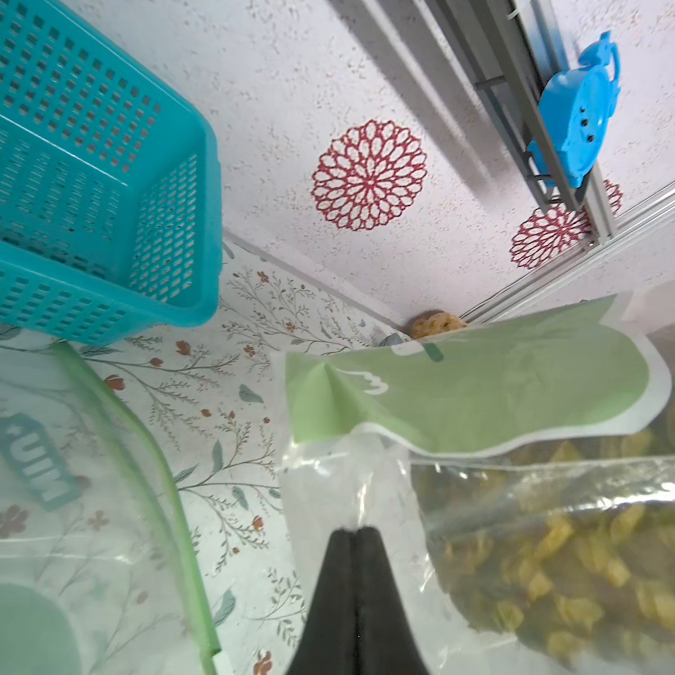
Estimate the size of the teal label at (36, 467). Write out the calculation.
Physical size ~ 6.3 cm
Edge pixels: (6, 417), (61, 506)
Apparent size = sqrt((61 - 6)**2 + (506 - 417)**2) = 105 px
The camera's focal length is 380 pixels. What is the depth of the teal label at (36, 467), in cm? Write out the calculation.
Depth = focal length * physical size / apparent size = 380 * 6.3 / 105 = 22.8 cm
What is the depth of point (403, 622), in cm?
6.6
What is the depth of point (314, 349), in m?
0.513
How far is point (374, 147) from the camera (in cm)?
48.7
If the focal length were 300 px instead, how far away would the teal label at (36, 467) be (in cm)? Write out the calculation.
Depth = focal length * physical size / apparent size = 300 * 6.3 / 105 = 18.0 cm
